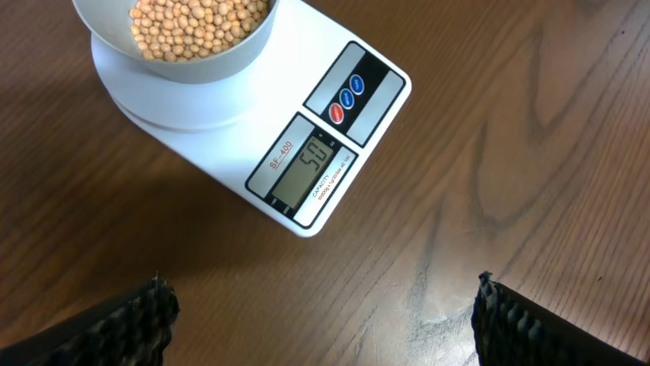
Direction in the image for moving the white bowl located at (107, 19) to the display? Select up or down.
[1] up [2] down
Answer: 2
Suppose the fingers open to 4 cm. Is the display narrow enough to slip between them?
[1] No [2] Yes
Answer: 2
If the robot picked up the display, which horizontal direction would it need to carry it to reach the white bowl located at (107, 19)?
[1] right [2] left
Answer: 2
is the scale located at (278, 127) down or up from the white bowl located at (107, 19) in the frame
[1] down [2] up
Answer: 1
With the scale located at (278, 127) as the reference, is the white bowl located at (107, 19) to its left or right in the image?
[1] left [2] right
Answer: 1
